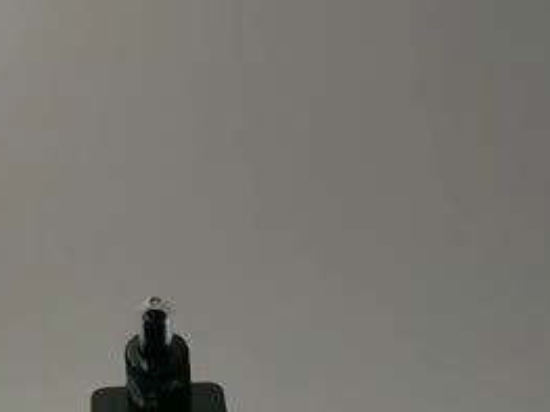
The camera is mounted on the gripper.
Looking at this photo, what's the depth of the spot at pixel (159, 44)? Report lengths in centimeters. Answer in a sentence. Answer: Seen from the camera, the spot at pixel (159, 44) lies at a depth of 46.6 centimeters.
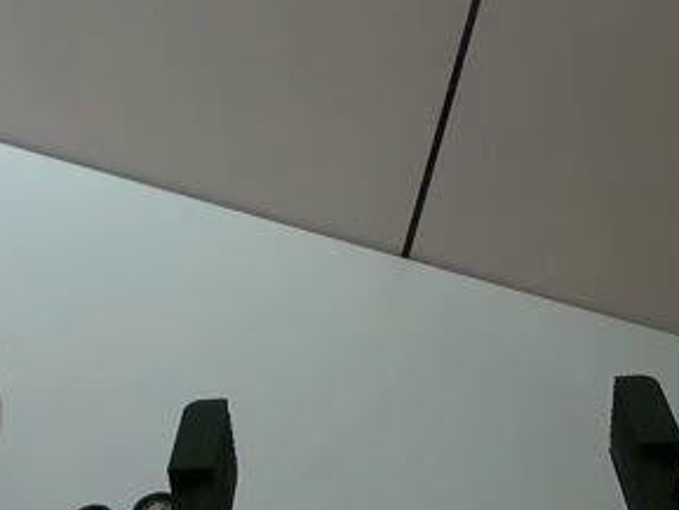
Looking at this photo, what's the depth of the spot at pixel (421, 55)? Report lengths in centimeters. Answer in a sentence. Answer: Seen from the camera, the spot at pixel (421, 55) lies at a depth of 45.2 centimeters.
